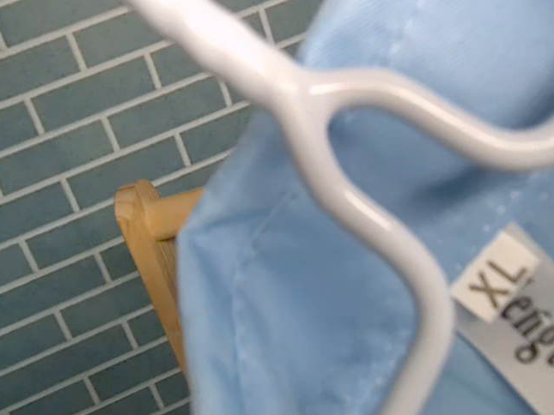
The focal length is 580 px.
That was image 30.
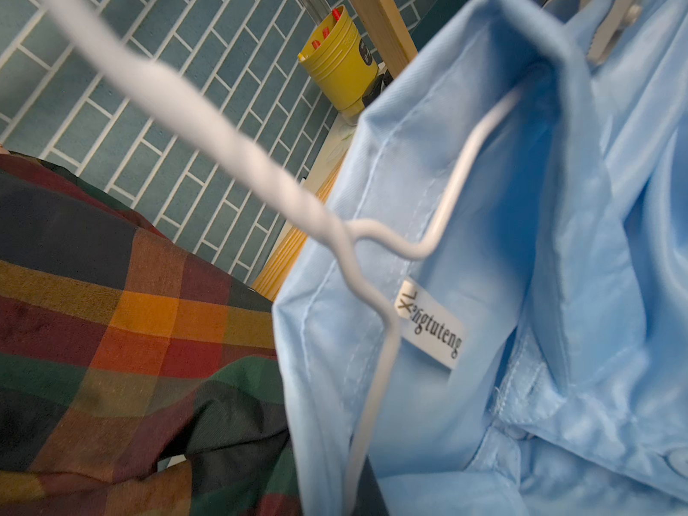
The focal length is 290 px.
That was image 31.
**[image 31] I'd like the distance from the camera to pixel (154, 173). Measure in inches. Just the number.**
20

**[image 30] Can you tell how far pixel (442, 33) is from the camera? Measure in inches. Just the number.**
3

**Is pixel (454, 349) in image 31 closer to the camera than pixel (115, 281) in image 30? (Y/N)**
Y

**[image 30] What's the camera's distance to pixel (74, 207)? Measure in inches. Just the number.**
23

